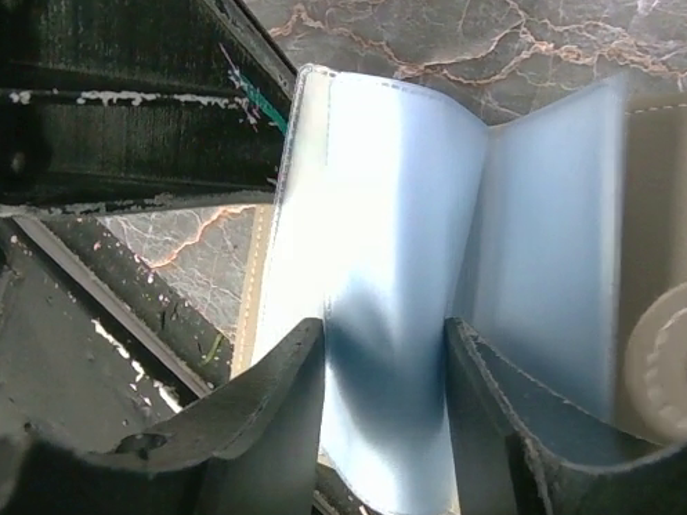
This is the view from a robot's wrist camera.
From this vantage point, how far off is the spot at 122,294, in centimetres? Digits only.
26.7
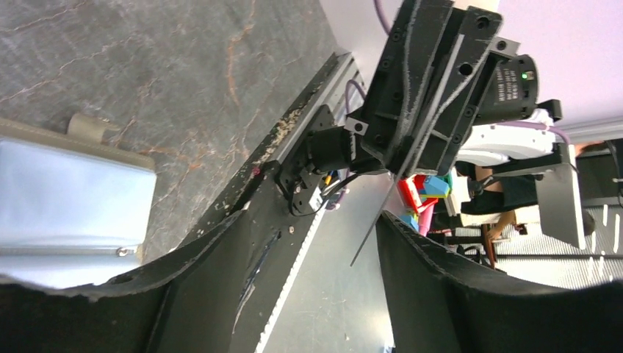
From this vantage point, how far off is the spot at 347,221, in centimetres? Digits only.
56.9
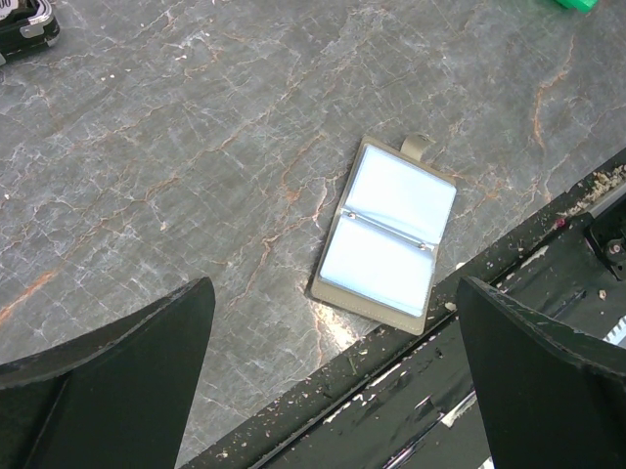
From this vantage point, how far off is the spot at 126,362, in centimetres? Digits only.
9.1
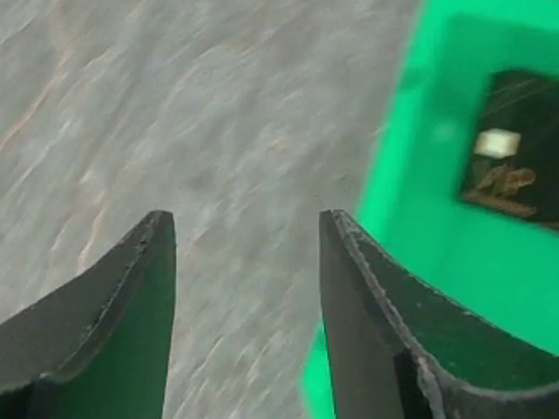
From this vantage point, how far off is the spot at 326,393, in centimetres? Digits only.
23.8
